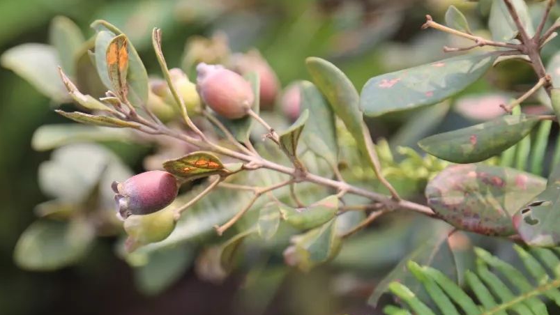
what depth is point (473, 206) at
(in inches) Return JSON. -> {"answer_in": 11.0}
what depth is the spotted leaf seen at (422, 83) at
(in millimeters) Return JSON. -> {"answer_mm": 267}
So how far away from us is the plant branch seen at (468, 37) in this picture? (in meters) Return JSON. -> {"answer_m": 0.266}
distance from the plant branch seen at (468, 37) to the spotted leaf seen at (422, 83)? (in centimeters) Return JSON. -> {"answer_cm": 1.5}
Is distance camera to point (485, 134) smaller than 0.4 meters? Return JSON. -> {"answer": true}
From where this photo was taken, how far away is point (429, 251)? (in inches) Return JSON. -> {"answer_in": 12.2}
